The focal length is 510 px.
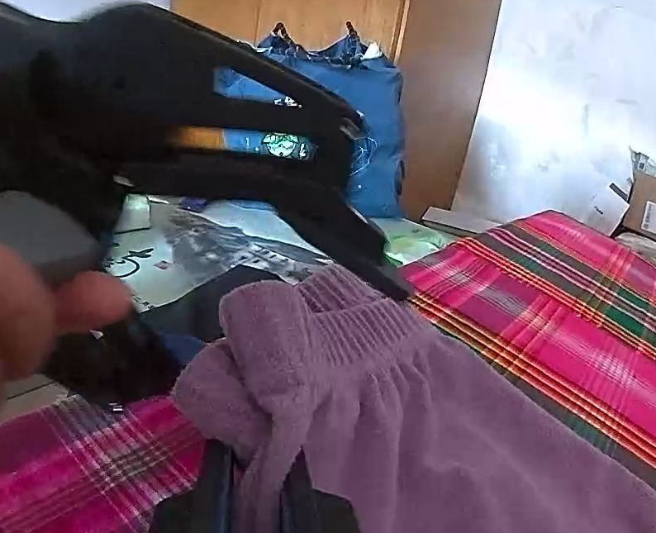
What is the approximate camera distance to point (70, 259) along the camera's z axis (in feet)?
0.345

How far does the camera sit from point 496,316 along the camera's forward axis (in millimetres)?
338

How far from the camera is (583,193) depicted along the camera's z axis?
1355 mm

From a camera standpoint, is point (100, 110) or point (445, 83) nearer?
point (100, 110)

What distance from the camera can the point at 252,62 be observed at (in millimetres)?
125

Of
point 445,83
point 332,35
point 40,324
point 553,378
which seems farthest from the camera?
point 445,83

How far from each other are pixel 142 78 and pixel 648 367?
379 mm

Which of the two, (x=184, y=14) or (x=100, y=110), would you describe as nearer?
(x=100, y=110)

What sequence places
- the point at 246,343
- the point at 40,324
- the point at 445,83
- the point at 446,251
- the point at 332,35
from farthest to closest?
1. the point at 445,83
2. the point at 332,35
3. the point at 446,251
4. the point at 246,343
5. the point at 40,324

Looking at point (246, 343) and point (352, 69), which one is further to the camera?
point (352, 69)

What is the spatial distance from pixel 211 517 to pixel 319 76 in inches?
26.94

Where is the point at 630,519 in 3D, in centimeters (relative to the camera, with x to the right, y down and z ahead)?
(13.6, 10.2, 17.1)

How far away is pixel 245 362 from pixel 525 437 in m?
0.144

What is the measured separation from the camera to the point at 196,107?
4.95 inches

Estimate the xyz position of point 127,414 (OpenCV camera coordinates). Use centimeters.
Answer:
(-8.3, 6.1, 19.3)

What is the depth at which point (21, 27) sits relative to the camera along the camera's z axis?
3.61 inches

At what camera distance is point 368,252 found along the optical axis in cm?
16.5

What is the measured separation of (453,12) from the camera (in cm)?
115.0

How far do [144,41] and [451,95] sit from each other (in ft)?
4.416

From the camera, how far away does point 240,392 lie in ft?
0.419

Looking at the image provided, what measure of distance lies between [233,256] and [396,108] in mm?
365

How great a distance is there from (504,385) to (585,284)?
0.871 ft

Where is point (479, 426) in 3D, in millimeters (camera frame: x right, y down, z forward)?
(68, 68, 209)
